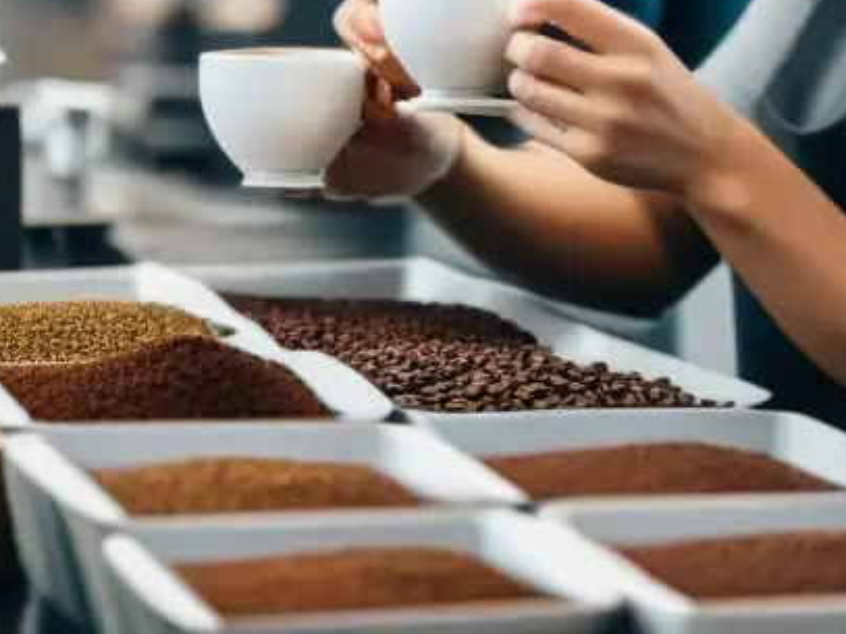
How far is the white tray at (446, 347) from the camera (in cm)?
258.6
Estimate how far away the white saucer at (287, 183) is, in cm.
226.2
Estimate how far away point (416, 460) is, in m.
1.935
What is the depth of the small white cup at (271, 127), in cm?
224.1
